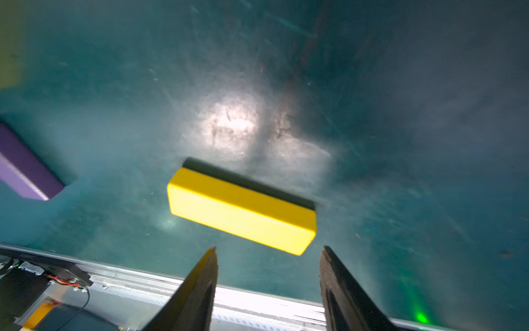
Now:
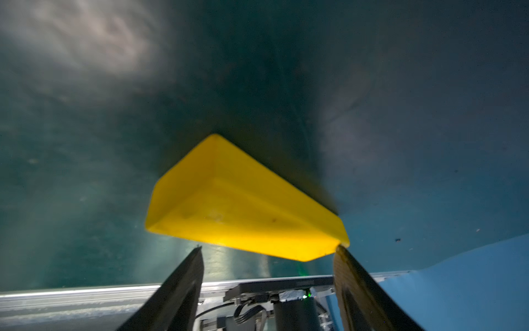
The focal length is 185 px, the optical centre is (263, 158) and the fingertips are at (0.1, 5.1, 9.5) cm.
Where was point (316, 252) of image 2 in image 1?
[301, 244]
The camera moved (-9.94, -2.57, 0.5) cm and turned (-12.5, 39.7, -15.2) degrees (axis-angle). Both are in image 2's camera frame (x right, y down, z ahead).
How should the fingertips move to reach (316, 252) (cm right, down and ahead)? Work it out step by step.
Same point in image 1: (301, 244)
Lens distortion: small
Corrected for the turn = (301, 244) rotated by (12.5, -39.7, 15.2) degrees = (146, 195)
Shift in x = 146 − 316 = -170 px
Pixels from centre = 146 − 263 = -117 px
Depth = (focal length × move right − pixels from centre × move ahead) / shift = (185 × (-9.94) − (-117) × 0.5) / (-170) = (-1838.9 − (-58.5)) / (-170) = -1780.4 / (-170) = 10.5 cm
Right of the camera ≈ 3.0 cm
Down from the camera ≈ 4.9 cm
Offset = (right, down, depth) − fingertips = (3.0, 4.9, 10.5) − (0.1, 5.1, 9.5) = (2.9, -0.2, 1.0) cm
Between the fingers? maybe
